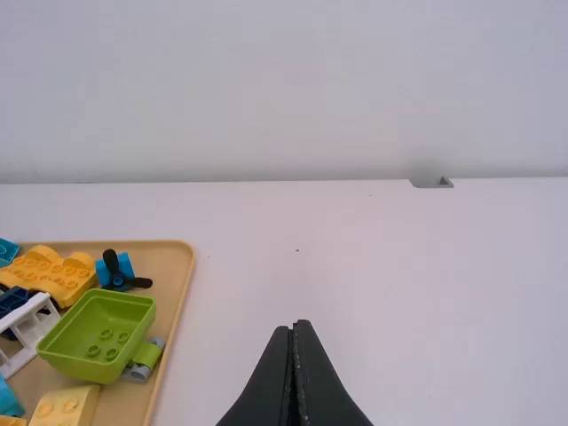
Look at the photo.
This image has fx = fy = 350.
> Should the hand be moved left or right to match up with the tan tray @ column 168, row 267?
left
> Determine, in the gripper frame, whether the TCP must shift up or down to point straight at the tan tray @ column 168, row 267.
down
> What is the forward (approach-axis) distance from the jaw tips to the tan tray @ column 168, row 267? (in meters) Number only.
0.25
